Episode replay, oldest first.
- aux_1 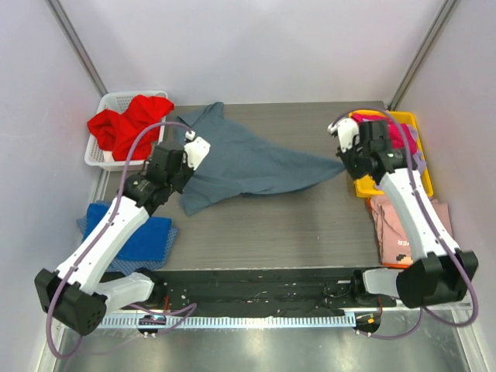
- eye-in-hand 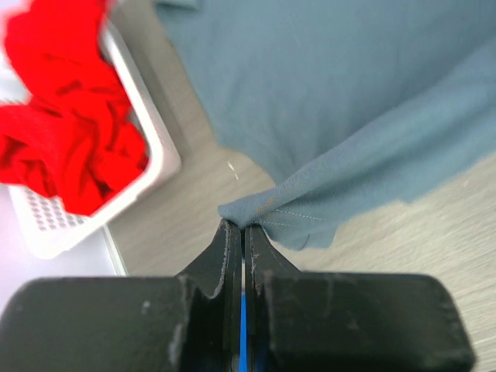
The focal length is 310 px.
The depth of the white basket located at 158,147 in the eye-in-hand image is 35 centimeters.
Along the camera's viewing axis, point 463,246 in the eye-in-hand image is 31 centimeters out.
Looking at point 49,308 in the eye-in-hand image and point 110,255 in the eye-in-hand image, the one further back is point 110,255 in the eye-in-hand image.
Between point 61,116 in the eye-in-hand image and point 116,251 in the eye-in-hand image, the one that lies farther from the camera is point 116,251 in the eye-in-hand image.
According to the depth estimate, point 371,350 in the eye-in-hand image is 3 centimeters from the camera.
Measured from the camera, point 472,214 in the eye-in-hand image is 31 centimeters away.
